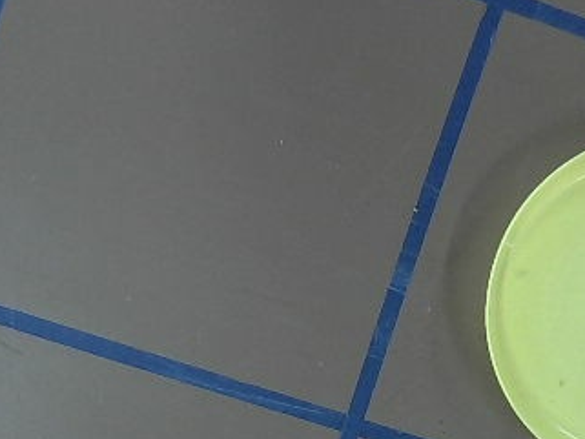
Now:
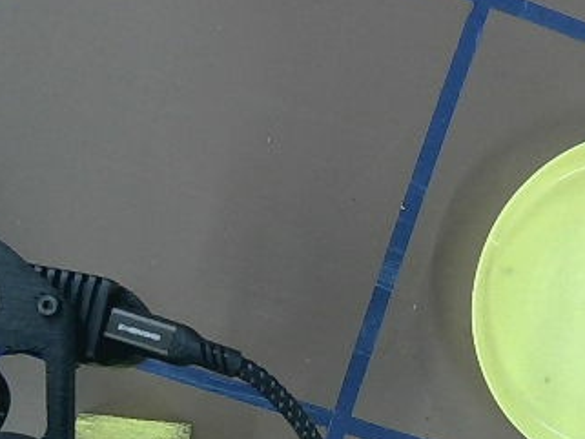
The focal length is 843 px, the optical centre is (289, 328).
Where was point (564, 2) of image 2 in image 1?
[578, 3]
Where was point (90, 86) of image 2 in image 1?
[103, 89]
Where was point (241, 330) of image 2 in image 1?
[254, 333]
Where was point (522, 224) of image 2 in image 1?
[535, 227]
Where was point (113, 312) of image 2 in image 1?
moved
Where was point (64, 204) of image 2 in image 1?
[77, 207]
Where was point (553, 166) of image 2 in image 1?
[567, 168]
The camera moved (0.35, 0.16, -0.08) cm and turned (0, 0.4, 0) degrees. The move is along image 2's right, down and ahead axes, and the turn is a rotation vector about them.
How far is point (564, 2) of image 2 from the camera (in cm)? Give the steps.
In image 1: (578, 3)
Lens distortion: small
Without the rotation = (578, 3) rotated by (0, -0.4, 0) degrees = (571, 4)
Disparity in x = 571 - 564 = 7 px, too small to triangulate
Depth: about 43.8 cm
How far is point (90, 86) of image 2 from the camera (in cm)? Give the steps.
In image 1: (103, 89)
Lens distortion: small
Without the rotation = (103, 89) rotated by (0, -0.4, 0) degrees = (97, 89)
Disparity in x = 97 - 90 = 7 px, too small to triangulate
Depth: about 42.4 cm
